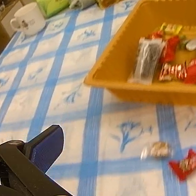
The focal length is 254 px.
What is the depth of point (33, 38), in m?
0.750
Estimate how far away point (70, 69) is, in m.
0.551
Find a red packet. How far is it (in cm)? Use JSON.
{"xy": [185, 164], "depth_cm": 29.0}
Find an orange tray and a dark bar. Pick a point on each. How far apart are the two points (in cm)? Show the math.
Orange tray: pixel (115, 47), depth ≈ 45.4 cm
Dark bar: pixel (148, 58), depth ≈ 43.8 cm
Gap in the image plane ≈ 6.2 cm
Depth gap = 45.4 − 43.8 = 1.6 cm
Distance = √(gap in the image plane² + depth gap²) = √(6.2² + 1.6²) = 6.4 cm
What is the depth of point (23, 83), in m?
0.566
